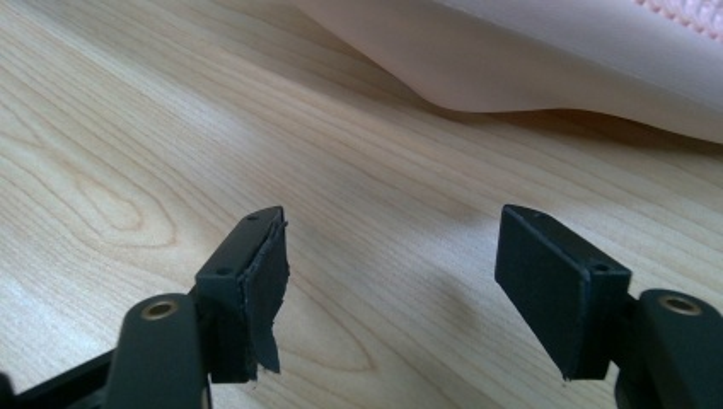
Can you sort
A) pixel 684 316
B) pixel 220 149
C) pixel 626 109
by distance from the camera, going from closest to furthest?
pixel 684 316, pixel 626 109, pixel 220 149

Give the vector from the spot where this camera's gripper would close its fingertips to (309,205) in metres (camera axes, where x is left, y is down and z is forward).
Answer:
(0.027, -0.006, 0.017)

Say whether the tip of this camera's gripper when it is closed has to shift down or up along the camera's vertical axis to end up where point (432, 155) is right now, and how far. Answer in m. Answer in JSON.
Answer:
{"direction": "up", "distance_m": 0.025}

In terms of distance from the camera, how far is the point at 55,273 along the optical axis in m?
0.12

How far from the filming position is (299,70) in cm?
15.2

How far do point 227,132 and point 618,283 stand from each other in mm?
129

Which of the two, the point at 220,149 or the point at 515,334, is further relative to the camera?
the point at 220,149

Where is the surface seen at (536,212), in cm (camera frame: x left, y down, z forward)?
(-4.3, 0.2, 9.0)

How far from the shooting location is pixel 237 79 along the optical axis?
15.0 centimetres

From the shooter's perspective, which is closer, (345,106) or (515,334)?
(515,334)

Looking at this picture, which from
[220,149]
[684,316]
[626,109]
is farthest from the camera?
[220,149]

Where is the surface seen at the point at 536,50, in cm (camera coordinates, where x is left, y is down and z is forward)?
(-4.3, -3.8, 9.1)

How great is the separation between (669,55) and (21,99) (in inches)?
8.40

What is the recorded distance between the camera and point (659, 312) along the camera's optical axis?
6.1 centimetres

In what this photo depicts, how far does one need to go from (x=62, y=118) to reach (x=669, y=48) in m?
0.20

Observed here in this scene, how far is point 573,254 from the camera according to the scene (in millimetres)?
70

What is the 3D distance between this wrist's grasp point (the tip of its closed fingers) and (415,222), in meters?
0.02

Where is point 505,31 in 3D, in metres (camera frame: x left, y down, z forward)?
(-0.034, -0.041, 0.088)

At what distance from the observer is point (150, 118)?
0.14m

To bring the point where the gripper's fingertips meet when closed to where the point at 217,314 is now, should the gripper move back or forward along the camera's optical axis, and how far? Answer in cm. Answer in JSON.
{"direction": "back", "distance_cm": 4.6}

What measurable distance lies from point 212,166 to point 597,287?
122 millimetres

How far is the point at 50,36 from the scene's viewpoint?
0.513 ft

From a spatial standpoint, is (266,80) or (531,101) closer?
(531,101)

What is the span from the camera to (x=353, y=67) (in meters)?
0.15

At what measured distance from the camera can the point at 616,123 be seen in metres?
0.15

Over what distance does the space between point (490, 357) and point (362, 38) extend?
10.4cm

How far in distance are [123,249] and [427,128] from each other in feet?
0.38
